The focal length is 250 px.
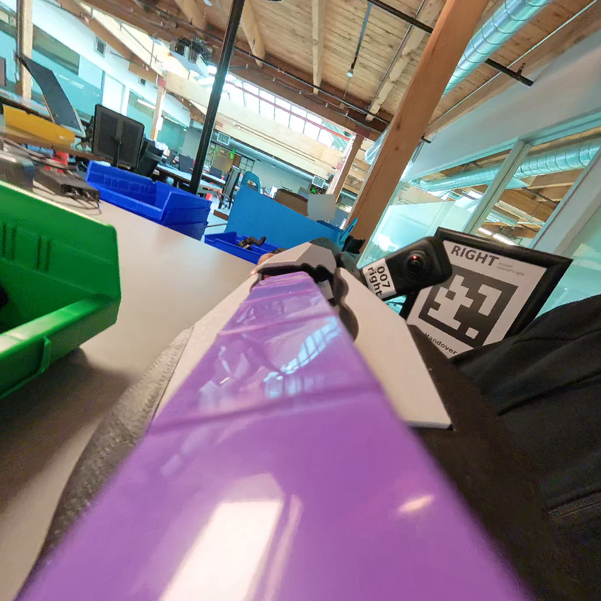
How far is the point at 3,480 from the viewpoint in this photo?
0.121 metres

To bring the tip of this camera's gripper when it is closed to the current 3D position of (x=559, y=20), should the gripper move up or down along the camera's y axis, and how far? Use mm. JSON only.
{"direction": "up", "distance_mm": 2533}

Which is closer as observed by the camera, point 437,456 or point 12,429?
point 437,456

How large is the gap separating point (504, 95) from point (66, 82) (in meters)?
7.217

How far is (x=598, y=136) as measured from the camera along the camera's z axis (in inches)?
90.68

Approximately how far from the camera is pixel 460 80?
94.05 inches

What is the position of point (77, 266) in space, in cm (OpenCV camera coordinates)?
(-16.5, -2.5, 18.7)

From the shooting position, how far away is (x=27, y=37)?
4.249 meters

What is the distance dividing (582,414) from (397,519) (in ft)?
0.803

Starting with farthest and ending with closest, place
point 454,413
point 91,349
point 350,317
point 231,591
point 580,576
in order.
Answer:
1. point 91,349
2. point 580,576
3. point 350,317
4. point 454,413
5. point 231,591

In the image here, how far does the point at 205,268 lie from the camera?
46.1 centimetres

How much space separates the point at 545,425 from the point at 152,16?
7.216 meters

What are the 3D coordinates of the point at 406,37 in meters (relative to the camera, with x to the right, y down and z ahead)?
(1.298, -3.232, 3.097)

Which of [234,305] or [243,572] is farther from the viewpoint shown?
[234,305]

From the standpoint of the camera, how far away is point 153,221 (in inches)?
25.59

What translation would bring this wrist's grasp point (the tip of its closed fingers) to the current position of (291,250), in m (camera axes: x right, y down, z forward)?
(-0.007, -0.019, 0.031)

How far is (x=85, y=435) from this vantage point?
151 millimetres

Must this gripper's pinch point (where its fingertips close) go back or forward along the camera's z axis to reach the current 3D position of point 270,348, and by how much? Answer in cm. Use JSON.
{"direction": "back", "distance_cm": 7.8}

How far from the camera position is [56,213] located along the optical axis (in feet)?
0.580

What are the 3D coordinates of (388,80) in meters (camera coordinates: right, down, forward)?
(1.299, -3.258, 3.730)

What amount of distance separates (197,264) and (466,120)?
4.794 metres

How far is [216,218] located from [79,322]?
63.64 inches

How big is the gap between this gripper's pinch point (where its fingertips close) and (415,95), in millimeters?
1799

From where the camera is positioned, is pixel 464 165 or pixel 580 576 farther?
pixel 464 165

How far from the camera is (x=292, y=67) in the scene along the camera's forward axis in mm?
4832

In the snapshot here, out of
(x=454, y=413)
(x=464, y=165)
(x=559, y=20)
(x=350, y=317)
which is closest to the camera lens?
(x=454, y=413)

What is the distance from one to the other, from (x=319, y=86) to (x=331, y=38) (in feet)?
3.654
